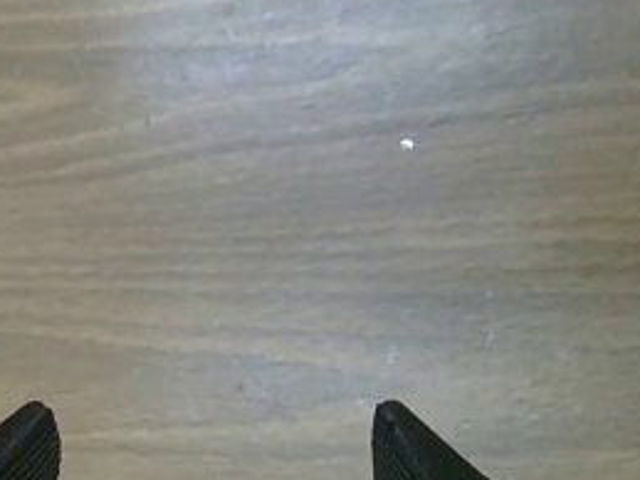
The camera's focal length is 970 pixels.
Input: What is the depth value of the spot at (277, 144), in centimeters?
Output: Somewhere near 21.6 centimeters.
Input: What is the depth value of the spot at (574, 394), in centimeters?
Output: Somewhere near 20.3 centimeters.
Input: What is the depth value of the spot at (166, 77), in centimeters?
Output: Somewhere near 22.2 centimeters.
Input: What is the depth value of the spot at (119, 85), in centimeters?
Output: Somewhere near 22.7 centimeters.
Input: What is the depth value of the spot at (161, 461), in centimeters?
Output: Somewhere near 24.9 centimeters.
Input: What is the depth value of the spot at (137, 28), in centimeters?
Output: Somewhere near 22.2 centimeters.
